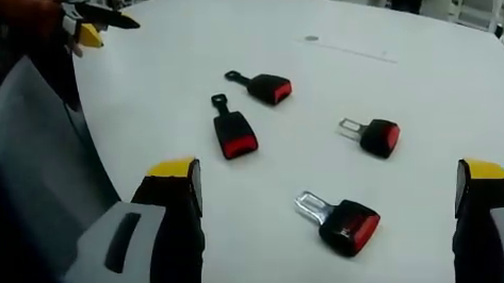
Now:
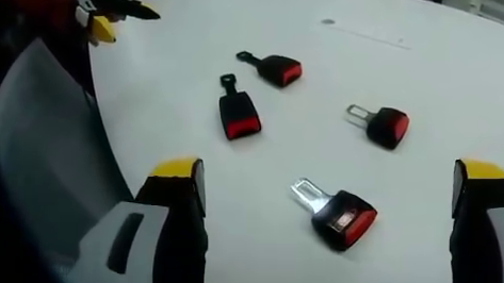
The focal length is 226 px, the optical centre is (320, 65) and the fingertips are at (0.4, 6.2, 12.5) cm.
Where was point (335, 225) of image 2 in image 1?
[343, 232]
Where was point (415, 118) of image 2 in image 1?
[404, 127]
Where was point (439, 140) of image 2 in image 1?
[430, 147]
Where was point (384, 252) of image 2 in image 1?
[387, 255]
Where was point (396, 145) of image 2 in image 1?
[390, 154]
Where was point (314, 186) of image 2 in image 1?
[317, 198]
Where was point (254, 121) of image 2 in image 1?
[250, 140]
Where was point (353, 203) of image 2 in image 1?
[357, 210]
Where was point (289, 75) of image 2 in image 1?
[280, 92]
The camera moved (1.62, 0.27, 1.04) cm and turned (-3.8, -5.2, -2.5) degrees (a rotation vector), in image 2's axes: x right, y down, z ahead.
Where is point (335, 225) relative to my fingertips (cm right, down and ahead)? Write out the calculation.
Match in image 1: (343, 232)
Lens distortion: large, but it mostly cancels out here
Without the rotation = (343, 232) rotated by (3.8, 5.2, 2.5) degrees = (356, 213)
Parallax in x = 356 − 335 = 21 px
Pixels from centre = 356 − 320 = 36 px
Depth = (focal length × move right − pixels from centre × move ahead) / parallax = (226 × 1.62 − 36 × 1.04) / 21 = (366.12 − 37.44) / 21 = 328.68 / 21 = 15.7 cm
Right of the camera ≈ 1.3 cm
Down from the camera ≈ 13.7 cm
From the fingertips = (right, down, depth) − fingertips = (1.3, 13.7, 15.7) − (0.4, 6.2, 12.5) = (0.9, 7.5, 3.2) cm
If I closed now, would that point be between the fingertips? no
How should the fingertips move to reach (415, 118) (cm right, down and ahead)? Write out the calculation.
Match in image 1: (404, 127)
Lens distortion: small
Without the rotation = (404, 127) rotated by (3.8, 5.2, 2.5) degrees = (424, 117)
Parallax in x = 424 − 415 = 9 px, too small to triangulate
Depth ≈ 31.9 cm
Right of the camera ≈ 14.6 cm
Down from the camera ≈ 8.2 cm
From the fingertips = (right, down, depth) − fingertips = (14.6, 8.2, 31.9) − (0.4, 6.2, 12.5) = (14.2, 2.0, 19.4) cm
If I closed now, would that point be between the fingertips? no
